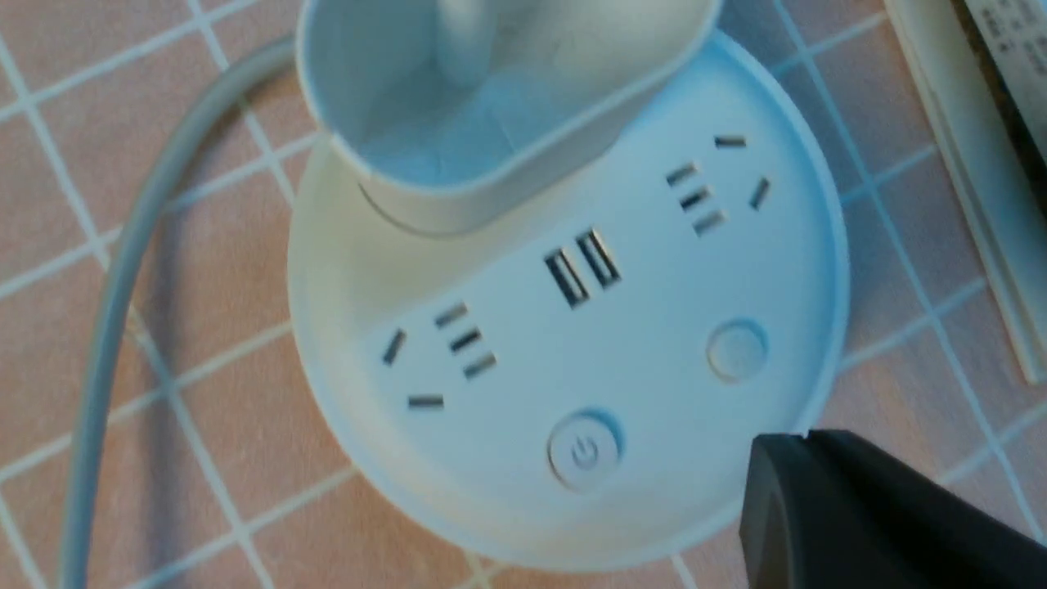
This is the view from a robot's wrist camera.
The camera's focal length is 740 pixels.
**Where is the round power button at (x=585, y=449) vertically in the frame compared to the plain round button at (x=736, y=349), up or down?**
down

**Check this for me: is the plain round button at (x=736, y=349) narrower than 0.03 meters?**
Yes

